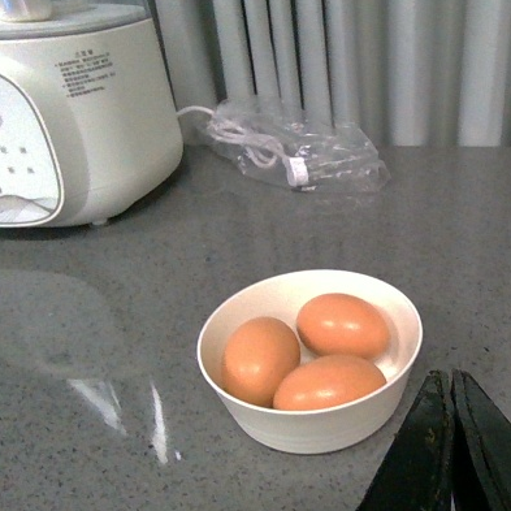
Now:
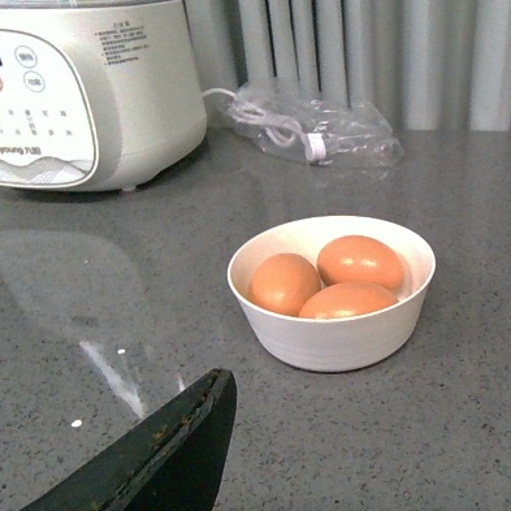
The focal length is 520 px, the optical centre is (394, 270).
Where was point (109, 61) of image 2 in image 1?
[72, 93]
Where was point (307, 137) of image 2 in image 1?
[289, 161]
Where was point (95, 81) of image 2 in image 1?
[57, 115]
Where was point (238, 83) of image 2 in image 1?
[216, 99]
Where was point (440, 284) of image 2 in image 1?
[428, 338]
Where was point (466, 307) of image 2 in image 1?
[456, 367]
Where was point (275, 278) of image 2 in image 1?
[248, 354]
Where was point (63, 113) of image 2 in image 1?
[22, 150]
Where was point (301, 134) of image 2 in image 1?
[282, 156]
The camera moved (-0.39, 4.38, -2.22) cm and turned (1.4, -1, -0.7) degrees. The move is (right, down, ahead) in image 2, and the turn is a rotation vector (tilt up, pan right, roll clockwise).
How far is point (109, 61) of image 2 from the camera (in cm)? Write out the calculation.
Match in image 1: (72, 93)
Lens distortion: small
With the camera's turn undone = (72, 93) rotated by (-1.4, 1, 0.7) degrees = (89, 105)
Disparity in y = 105 - 61 = 44 px
Pixels from centre = 105 - 270 = -165 px
Depth = (focal length * move down - pixels from centre * move ahead) / disparity = (520 * 4.38 - (-165) * (-2.22)) / 44 = (2277.6 - 366.3) / 44 = 1911.3 / 44 = 43.4 cm
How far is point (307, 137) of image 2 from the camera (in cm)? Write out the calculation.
Match in image 1: (289, 161)
Lens distortion: small
With the camera's turn undone = (289, 161) rotated by (-1.4, 1, 0.7) degrees = (300, 173)
Disparity in y = 173 - 137 = 36 px
Pixels from centre = 173 - 270 = -97 px
Depth = (focal length * move down - pixels from centre * move ahead) / disparity = (520 * 4.38 - (-97) * (-2.22)) / 36 = (2277.6 - 215.34) / 36 = 2062.26 / 36 = 57.3 cm
